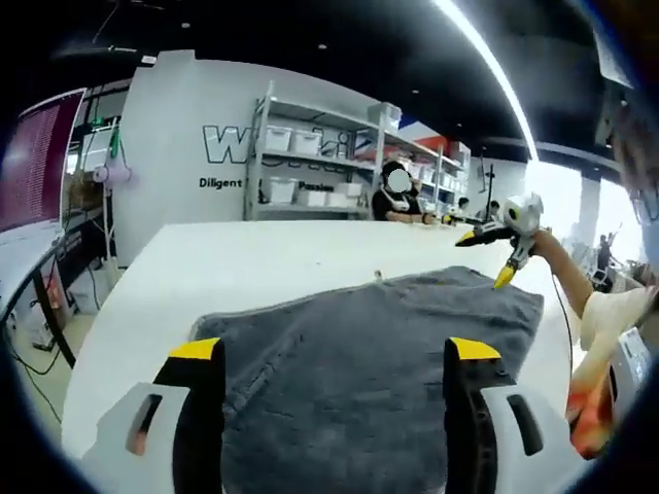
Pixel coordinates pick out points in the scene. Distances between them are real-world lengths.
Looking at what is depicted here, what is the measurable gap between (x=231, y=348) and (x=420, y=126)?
4969 millimetres

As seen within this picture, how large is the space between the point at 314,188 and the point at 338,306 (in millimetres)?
2803

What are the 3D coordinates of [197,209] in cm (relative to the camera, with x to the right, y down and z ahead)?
(-159.2, -44.2, 218.3)

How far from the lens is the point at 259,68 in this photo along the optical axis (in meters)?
2.002

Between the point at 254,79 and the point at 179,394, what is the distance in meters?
3.068

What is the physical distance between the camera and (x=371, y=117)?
2797 millimetres

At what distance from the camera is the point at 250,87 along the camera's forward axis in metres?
2.050

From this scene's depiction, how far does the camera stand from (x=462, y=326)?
28.4 cm

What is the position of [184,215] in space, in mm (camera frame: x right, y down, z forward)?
(-1726, -367, 2108)

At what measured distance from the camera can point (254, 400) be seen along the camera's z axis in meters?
0.146

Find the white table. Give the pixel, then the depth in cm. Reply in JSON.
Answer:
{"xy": [237, 268], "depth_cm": 45.0}

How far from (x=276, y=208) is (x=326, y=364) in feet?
6.767

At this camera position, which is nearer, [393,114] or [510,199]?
[510,199]

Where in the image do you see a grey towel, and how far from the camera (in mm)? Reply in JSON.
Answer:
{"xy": [359, 319], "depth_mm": 295}

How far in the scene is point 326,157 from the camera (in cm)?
220.5

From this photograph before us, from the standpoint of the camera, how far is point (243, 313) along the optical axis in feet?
0.918

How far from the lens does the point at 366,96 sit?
9.777ft

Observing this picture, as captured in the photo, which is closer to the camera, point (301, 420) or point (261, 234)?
point (301, 420)

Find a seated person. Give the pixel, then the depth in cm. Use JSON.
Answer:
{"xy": [390, 196], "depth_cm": 179.1}
